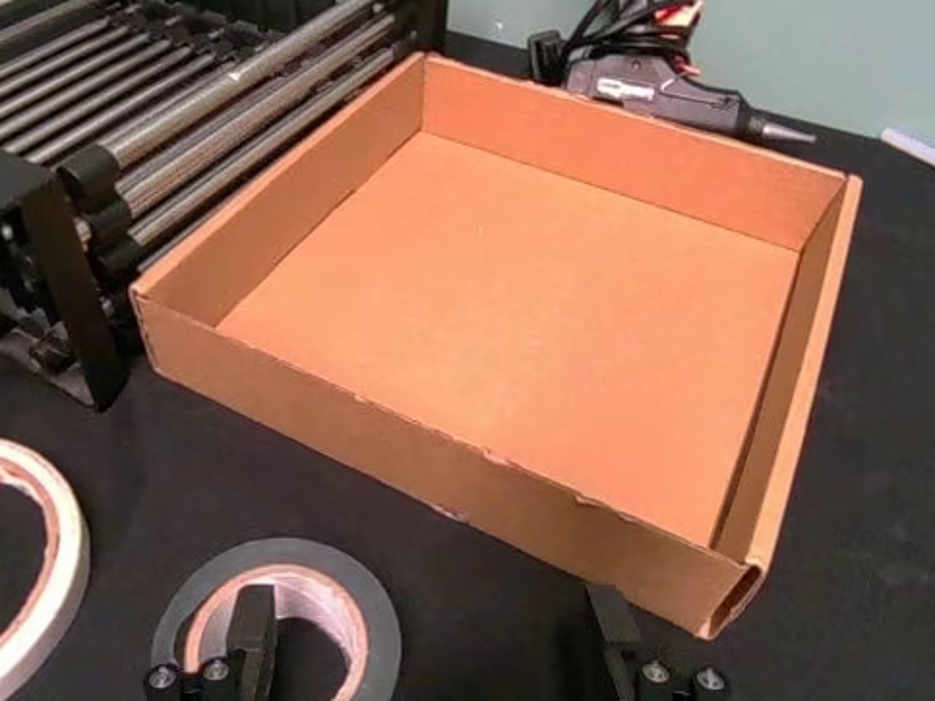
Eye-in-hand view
Q1. For a two-finger grasp, how wide is the brown box near (x=542, y=308)?
A1. 202 millimeters

